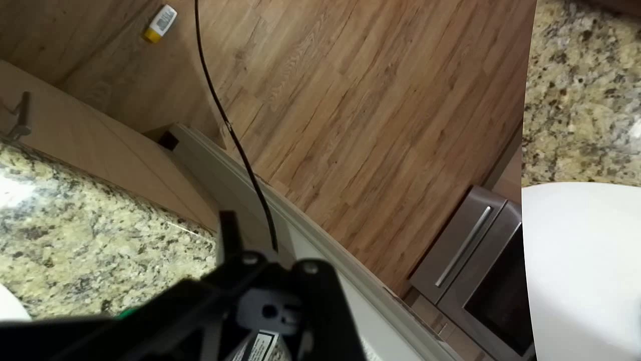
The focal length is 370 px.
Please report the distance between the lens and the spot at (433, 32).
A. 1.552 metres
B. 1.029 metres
B
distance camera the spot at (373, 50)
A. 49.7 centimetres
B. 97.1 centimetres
B
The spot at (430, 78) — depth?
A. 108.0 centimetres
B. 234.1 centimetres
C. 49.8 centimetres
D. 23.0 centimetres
A
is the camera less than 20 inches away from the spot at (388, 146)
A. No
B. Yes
A
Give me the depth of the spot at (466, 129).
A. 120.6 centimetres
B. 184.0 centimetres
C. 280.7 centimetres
A
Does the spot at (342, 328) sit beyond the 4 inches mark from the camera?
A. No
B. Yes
A
